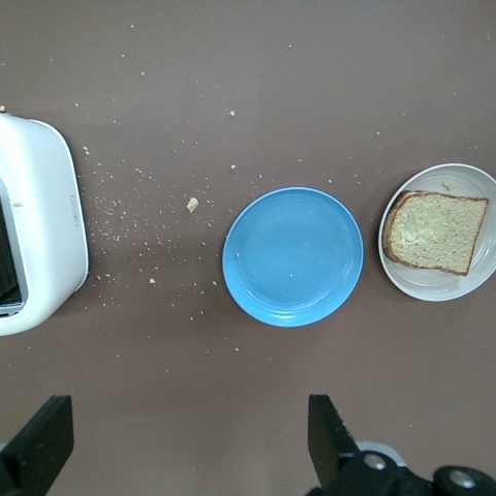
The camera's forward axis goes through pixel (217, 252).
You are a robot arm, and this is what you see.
Prompt: Locate the toaster relative to the gripper fingertips. Express the answer as x, y, z in cm on the camera axes x right, y down, z forward.
Response: (-18.7, -14.2, 20.3)

